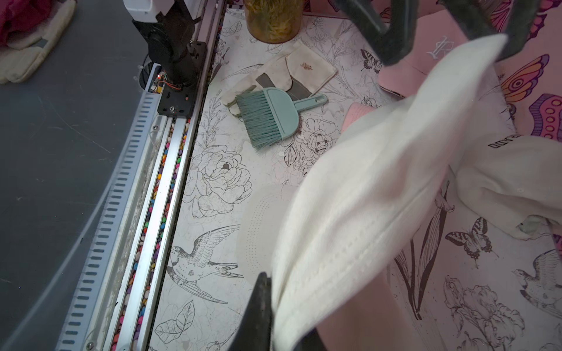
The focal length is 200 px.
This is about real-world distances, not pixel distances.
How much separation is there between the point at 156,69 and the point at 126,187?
26.7 centimetres

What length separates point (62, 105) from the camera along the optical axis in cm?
42.3

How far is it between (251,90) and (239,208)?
0.807 feet

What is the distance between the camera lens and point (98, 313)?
311 millimetres

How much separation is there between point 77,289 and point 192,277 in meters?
0.182

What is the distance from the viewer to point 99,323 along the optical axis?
1.008 ft

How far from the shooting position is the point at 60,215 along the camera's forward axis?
355 millimetres

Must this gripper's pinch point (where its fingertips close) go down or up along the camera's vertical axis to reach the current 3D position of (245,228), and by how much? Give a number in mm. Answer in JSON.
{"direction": "down", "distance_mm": 45}

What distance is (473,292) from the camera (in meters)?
0.339

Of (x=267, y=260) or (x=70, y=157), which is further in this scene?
(x=70, y=157)

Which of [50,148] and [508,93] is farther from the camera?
[508,93]

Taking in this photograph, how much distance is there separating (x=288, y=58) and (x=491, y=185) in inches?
18.49

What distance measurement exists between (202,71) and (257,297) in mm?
504

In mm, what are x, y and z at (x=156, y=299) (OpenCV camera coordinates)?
(-200, 198, 329)

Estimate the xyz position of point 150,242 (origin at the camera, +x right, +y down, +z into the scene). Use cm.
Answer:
(-22.3, 11.5, 34.9)

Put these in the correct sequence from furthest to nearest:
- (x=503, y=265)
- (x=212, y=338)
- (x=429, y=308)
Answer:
1. (x=503, y=265)
2. (x=429, y=308)
3. (x=212, y=338)

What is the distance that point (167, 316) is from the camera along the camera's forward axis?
0.316m

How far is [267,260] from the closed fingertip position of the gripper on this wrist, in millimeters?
267

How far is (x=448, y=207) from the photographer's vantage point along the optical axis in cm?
38.5

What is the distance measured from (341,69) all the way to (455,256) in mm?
430

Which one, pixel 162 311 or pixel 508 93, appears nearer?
pixel 162 311

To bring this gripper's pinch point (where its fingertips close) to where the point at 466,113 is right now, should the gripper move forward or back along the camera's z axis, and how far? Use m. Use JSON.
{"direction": "back", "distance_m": 0.021}

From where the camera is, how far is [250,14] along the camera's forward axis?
1.532ft

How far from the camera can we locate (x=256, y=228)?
36.1 centimetres

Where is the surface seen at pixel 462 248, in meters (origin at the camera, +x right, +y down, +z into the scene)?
(0.341, 0.131, 0.361)

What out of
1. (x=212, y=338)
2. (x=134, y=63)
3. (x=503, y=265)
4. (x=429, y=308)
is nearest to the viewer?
(x=212, y=338)

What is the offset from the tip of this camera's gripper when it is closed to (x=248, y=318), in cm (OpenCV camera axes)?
(-1.0, -0.4, -2.8)
